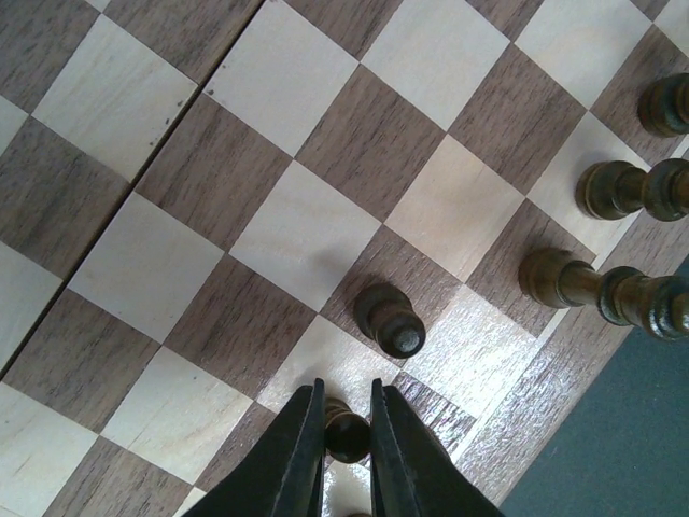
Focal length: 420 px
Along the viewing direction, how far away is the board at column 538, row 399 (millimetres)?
130
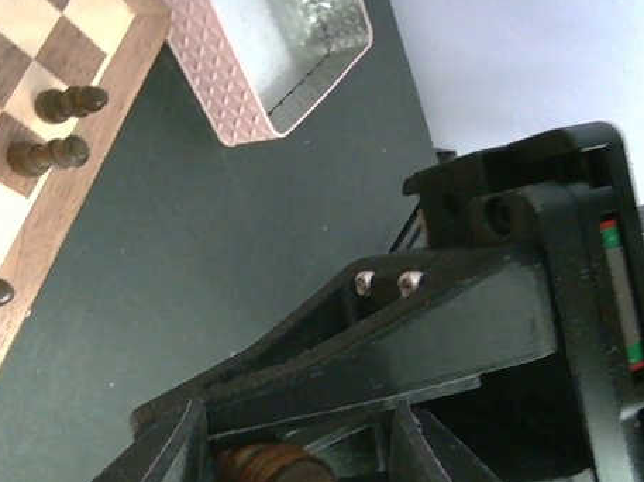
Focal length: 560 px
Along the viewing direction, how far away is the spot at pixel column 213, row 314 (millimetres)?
392
